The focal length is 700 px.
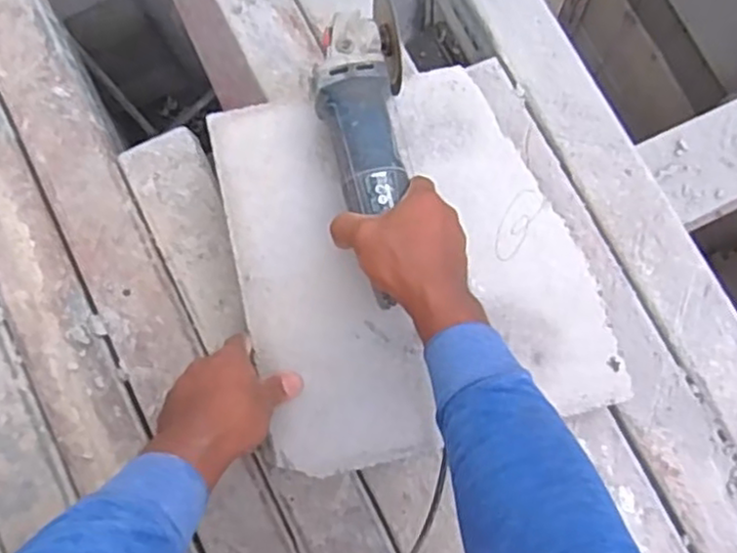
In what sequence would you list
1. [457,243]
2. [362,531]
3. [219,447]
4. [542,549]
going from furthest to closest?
[362,531]
[457,243]
[219,447]
[542,549]

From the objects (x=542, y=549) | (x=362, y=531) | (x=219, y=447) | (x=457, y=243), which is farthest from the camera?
(x=362, y=531)

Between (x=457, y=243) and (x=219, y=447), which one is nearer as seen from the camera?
(x=219, y=447)

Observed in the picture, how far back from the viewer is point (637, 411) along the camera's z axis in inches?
25.75

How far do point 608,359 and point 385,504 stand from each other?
246 mm

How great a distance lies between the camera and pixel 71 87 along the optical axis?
73.8cm

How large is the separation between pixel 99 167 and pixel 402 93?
12.43 inches

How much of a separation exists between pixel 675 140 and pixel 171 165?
541mm

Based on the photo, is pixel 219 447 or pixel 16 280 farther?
pixel 16 280

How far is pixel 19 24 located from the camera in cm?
75.5

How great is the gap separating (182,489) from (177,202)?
35.4 cm

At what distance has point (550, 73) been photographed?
0.730 m

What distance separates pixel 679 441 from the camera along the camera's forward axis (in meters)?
0.648

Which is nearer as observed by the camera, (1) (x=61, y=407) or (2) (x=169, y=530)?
(2) (x=169, y=530)

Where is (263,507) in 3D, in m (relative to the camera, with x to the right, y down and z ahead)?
(-0.097, 0.214, 0.652)

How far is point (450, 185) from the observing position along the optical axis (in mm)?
657

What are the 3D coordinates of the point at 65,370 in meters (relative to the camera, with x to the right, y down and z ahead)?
(-0.288, 0.090, 0.682)

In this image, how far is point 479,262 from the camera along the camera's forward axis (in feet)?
2.112

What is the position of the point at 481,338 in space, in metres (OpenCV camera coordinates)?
(0.079, 0.043, 0.481)

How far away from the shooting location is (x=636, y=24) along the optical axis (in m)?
2.426

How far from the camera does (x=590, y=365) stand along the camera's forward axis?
624 millimetres

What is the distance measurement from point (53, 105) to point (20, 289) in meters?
0.193

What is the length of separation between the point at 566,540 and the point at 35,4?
29.24 inches
